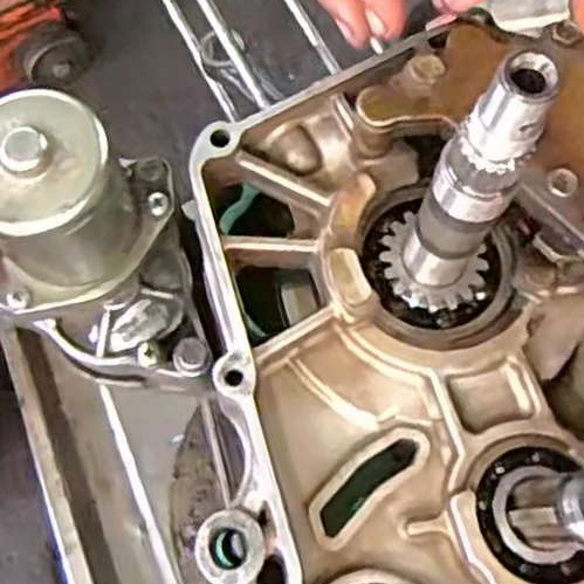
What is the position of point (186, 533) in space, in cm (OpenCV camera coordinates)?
(-6.5, 14.3, 51.7)

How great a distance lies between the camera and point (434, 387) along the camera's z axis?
0.243 meters

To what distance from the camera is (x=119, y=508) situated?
516 mm

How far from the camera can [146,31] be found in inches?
25.31

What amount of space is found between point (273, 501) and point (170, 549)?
0.307m

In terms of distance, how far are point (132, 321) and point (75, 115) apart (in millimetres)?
85

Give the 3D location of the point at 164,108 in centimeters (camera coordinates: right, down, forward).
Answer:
(-10.2, -14.7, 62.8)

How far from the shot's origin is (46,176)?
9.35 inches

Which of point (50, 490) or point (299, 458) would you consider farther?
point (50, 490)

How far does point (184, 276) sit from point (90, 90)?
1.239ft

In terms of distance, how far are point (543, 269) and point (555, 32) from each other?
6.9cm

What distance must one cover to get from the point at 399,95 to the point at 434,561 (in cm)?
12.8

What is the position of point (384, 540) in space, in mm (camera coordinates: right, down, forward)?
(24, 66, 238)

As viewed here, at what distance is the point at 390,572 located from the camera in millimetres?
234

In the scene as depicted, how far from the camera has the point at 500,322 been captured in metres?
0.249

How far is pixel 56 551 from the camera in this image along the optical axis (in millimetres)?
510

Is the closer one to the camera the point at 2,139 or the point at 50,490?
the point at 2,139

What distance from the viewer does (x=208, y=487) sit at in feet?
1.727

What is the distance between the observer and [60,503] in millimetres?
501

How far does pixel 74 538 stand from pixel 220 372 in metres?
0.311

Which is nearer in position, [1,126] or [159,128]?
[1,126]

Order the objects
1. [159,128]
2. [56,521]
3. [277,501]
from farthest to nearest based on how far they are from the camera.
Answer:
[159,128], [56,521], [277,501]

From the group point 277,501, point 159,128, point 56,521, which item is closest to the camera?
point 277,501
